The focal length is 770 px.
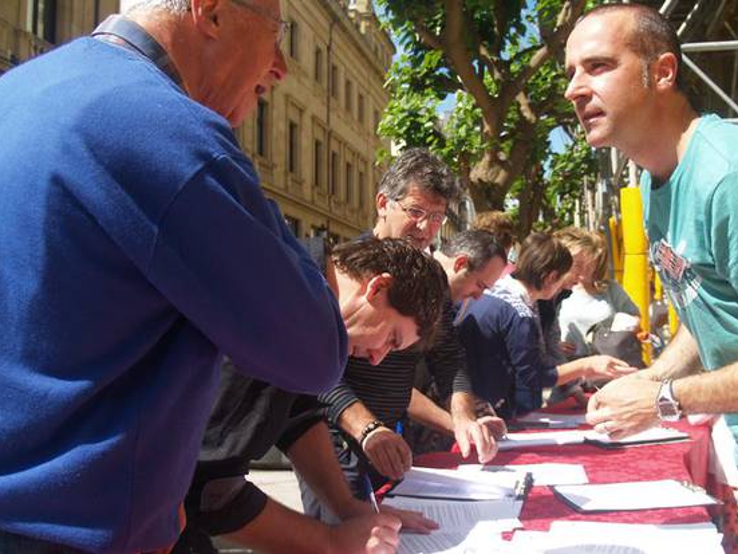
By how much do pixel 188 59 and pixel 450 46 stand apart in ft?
22.0

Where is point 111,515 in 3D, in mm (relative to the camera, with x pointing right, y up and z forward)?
(-309, -287, 944)

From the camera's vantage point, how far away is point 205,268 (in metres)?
0.96

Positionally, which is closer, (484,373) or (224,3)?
(224,3)

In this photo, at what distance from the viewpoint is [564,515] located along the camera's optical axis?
1.85 meters

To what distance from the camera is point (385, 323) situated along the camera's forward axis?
1943 mm

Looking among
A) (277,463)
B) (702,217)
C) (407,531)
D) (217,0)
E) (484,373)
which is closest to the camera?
(217,0)

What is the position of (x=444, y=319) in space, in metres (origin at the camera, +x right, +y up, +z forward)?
(0.29, -0.17, 3.01)

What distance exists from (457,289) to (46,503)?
8.57ft

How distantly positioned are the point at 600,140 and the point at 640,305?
5.72 metres

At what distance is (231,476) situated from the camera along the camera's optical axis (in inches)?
60.0

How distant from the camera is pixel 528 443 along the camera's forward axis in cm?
294

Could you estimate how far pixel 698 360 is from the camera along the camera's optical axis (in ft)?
6.52

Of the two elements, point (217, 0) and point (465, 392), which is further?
point (465, 392)

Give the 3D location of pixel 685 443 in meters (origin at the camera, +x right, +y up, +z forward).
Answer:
(1.14, -0.60, 2.73)

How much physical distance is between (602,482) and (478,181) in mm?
6769

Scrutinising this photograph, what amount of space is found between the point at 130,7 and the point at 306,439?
3.45 ft

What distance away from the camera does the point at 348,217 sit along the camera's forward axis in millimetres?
35167

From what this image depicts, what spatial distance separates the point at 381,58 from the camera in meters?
40.6

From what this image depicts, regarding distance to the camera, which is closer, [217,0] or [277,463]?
[217,0]

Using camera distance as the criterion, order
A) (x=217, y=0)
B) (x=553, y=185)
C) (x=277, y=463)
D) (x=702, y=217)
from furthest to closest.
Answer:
(x=553, y=185)
(x=277, y=463)
(x=702, y=217)
(x=217, y=0)

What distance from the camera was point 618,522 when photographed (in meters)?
1.75

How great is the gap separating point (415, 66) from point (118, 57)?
8796 mm
